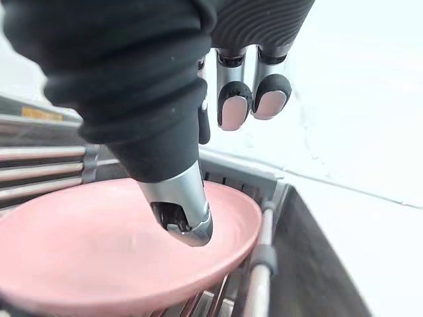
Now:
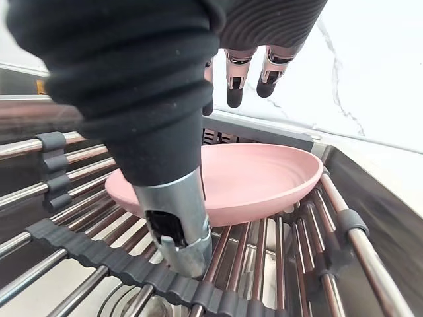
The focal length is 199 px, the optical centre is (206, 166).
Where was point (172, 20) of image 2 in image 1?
on the gripper
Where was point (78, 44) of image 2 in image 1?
on the gripper
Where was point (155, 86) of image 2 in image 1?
on the gripper
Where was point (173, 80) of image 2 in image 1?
on the gripper
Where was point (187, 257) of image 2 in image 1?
moved
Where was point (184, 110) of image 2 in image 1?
on the gripper
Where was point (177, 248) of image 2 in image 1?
moved
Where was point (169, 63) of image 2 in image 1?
on the gripper
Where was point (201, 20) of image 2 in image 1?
on the gripper
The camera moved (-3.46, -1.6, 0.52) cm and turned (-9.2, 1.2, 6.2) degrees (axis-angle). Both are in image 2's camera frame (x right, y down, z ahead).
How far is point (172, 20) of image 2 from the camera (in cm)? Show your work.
Match in image 1: it moves with the camera, so can't triangulate
Depth by eye ≈ 3.9 cm
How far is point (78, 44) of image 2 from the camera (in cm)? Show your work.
Match in image 1: it moves with the camera, so can't triangulate
Depth by eye ≈ 3.5 cm
